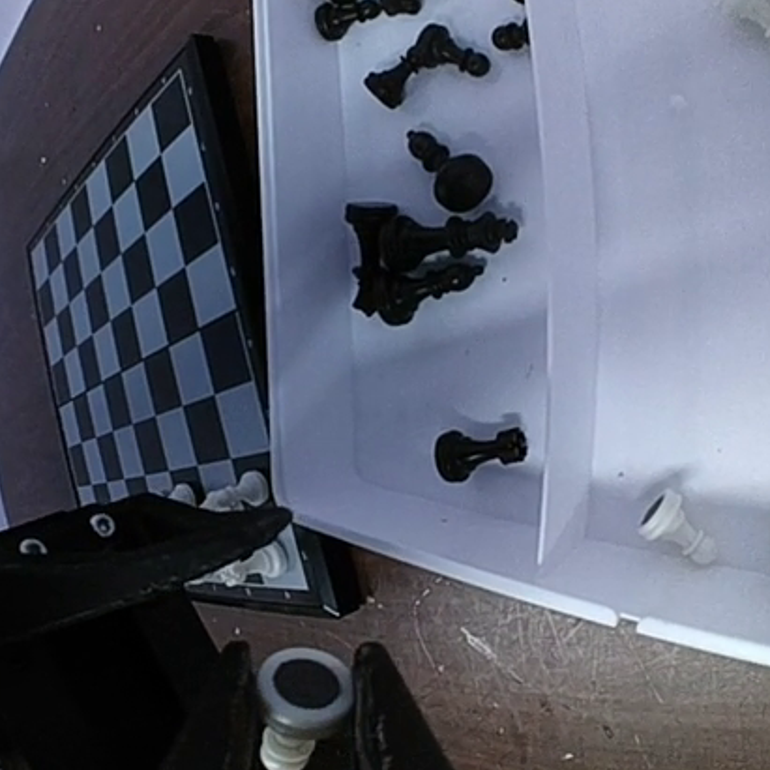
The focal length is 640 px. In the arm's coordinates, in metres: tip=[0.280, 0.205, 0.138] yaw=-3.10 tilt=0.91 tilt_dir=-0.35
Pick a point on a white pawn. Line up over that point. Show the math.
White pawn: at (666, 523)
Where the gripper would land: (620, 481)
Offset right in the image ≈ 0.020 m
Offset up in the image ≈ -0.005 m
Image right, in the arm's axes = (cos(yaw), sin(yaw)) = (cos(-3.10), sin(-3.10)) = (-0.999, -0.042)
Image up, in the arm's axes = (-sin(yaw), cos(yaw)) = (0.042, -0.999)
Move = offset right * image right + offset up * image up = 0.020 * (-0.999, -0.042) + (-0.005) * (0.042, -0.999) = (-0.020, 0.004) m
Target = tip + move = (0.280, 0.205) + (-0.020, 0.004) = (0.260, 0.209) m
Length of the move = sqrt((-0.020)^2 + 0.004^2) = 0.02040 m
Lined up already (within 0.02 m)? 0.02040 >= 0.02, so no
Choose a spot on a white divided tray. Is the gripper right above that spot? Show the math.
White divided tray: at (673, 323)
Where the gripper would land: (620, 481)
Offset right in the image ≈ 0.013 m
Offset up in the image ≈ 0.049 m
Image right, in the arm's axes = (cos(yaw), sin(yaw)) = (cos(-3.10), sin(-3.10)) = (-0.999, -0.042)
Image up, in the arm's axes = (-sin(yaw), cos(yaw)) = (0.042, -0.999)
Move = offset right * image right + offset up * image up = 0.013 * (-0.999, -0.042) + 0.049 * (0.042, -0.999) = (-0.011, -0.049) m
Target = tip + move = (0.280, 0.205) + (-0.011, -0.049) = (0.269, 0.156) m
Length of the move = sqrt((-0.011)^2 + (-0.049)^2) = 0.050 m
Lined up (within 0.02 m)? 0.050 >= 0.02, so no
